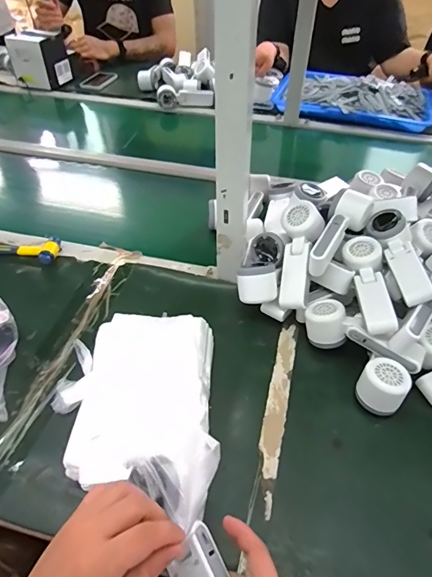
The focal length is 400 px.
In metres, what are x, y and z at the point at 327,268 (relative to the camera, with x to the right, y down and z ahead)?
(0.167, -0.030, 0.592)

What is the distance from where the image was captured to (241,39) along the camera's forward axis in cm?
42.5

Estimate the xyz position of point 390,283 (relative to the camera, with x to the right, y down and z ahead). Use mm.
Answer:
(258, -7, 584)

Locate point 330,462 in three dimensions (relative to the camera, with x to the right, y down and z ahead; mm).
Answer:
(141, 213, 491)

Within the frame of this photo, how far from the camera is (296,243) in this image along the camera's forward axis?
2.004ft

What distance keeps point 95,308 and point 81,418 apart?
0.218 metres

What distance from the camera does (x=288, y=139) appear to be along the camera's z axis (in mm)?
1185

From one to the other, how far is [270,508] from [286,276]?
1.008 ft

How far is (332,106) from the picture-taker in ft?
3.684

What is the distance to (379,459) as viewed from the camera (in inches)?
19.21

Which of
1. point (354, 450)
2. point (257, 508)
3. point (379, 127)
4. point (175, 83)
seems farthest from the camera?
point (175, 83)

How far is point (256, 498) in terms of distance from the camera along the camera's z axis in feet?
1.507

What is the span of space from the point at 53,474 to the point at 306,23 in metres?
1.082

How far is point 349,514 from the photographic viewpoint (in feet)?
1.484

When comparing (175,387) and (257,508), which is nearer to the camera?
(257,508)

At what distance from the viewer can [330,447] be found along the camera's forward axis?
502 millimetres

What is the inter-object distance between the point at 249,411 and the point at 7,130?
1.594m

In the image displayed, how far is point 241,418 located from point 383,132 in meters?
0.969

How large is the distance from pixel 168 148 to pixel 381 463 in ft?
3.869

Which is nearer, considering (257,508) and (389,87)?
(257,508)

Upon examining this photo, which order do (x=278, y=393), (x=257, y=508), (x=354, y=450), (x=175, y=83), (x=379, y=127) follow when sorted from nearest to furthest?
(x=257, y=508) → (x=354, y=450) → (x=278, y=393) → (x=379, y=127) → (x=175, y=83)

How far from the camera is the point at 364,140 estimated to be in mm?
1162
